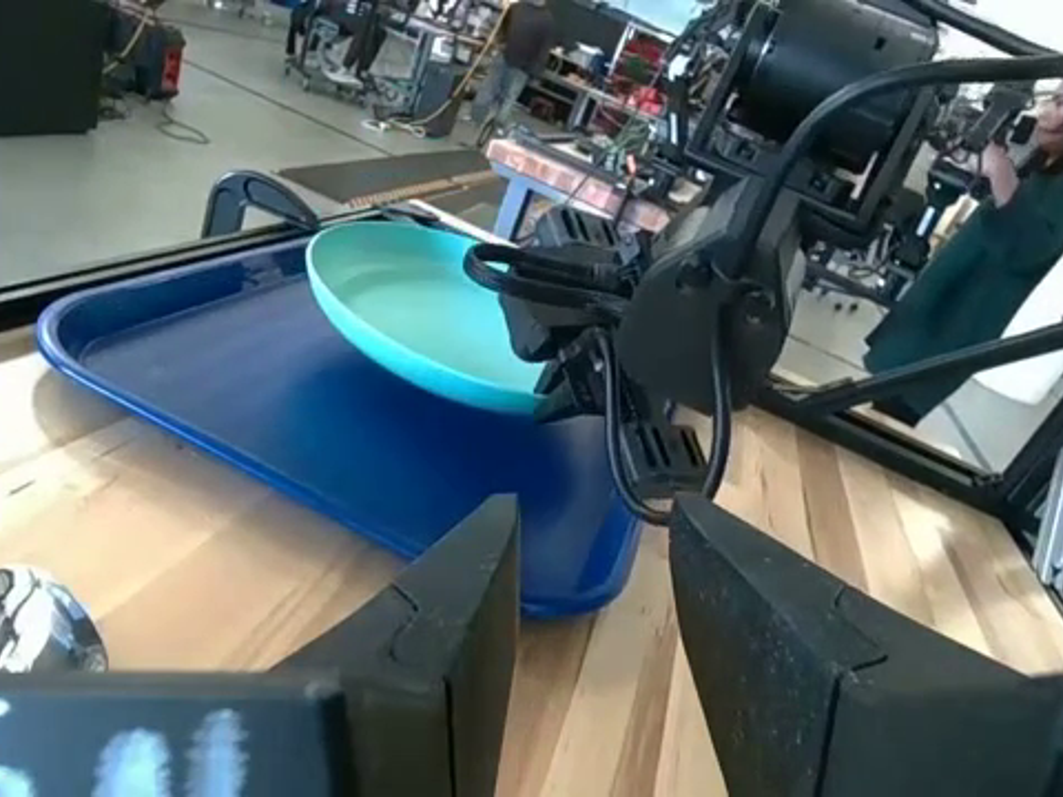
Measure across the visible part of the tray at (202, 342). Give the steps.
Actual span ≈ 35.5 cm
Opposite edges: (135, 281), (635, 550)
Span in the image = √((635 - 135)² + (550 - 281)²) = 568 px
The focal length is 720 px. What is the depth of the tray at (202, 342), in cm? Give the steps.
Depth = focal length × actual span / span in the image = 720 × 35.5 / 568 = 45.0 cm
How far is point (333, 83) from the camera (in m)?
5.751
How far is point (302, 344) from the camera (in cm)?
50.9
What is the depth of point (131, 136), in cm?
348.4
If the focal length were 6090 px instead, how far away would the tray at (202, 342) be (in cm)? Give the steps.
Depth = focal length × actual span / span in the image = 6090 × 35.5 / 568 = 380.6 cm
